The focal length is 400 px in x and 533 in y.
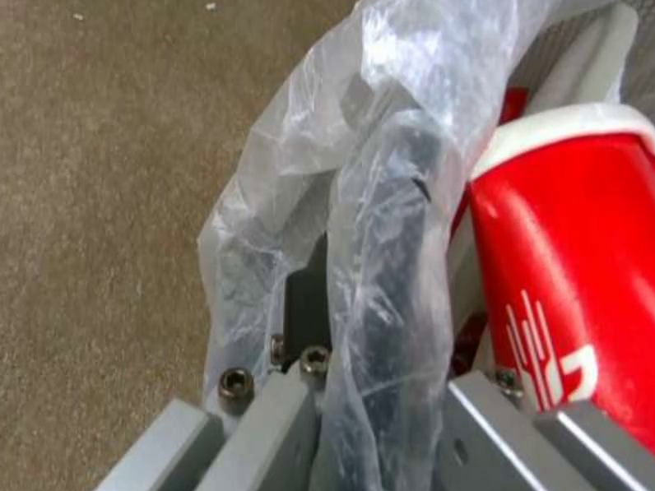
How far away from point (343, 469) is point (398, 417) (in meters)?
0.02

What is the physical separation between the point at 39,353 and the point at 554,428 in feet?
1.18

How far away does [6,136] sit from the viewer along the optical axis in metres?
0.35

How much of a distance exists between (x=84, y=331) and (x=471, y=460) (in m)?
0.34

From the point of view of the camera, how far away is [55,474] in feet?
0.94

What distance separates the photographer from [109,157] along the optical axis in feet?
1.26

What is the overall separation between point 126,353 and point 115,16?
293mm

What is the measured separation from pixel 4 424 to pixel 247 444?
1.054ft

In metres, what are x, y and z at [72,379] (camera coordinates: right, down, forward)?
(-0.208, 0.082, 0.312)

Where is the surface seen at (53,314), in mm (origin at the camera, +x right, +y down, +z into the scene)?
(-229, 43, 320)

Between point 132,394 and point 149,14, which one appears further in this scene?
point 149,14

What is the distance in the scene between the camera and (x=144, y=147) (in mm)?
404

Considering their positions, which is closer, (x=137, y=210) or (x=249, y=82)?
(x=137, y=210)

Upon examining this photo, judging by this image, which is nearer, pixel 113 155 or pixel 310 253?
pixel 310 253

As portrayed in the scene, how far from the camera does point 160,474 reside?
64 mm

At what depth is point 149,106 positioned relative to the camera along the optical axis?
423 millimetres

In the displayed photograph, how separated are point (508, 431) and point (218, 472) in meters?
0.05

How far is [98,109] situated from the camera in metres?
0.40

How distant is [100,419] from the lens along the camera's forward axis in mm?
312

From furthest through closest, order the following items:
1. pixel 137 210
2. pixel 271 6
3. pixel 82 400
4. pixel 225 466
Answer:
pixel 271 6 → pixel 137 210 → pixel 82 400 → pixel 225 466

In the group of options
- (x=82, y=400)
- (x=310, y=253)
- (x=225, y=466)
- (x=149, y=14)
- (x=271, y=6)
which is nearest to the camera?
(x=225, y=466)

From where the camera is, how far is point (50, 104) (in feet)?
1.23

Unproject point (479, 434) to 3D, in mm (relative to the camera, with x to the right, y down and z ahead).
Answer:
(30, 28, 80)
